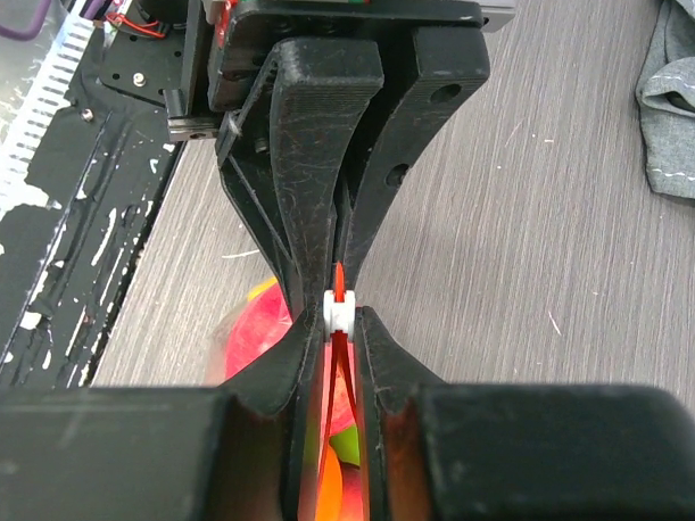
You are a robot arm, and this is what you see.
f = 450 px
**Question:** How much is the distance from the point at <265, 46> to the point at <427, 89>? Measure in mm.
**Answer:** Approximately 38 mm

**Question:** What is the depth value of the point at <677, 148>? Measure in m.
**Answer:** Approximately 0.455 m

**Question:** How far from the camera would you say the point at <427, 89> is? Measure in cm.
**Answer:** Approximately 10.5 cm

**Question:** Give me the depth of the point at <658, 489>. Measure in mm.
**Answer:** Approximately 30 mm

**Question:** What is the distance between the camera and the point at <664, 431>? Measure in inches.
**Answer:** Approximately 1.3 in

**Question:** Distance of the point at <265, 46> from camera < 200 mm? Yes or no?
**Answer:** Yes

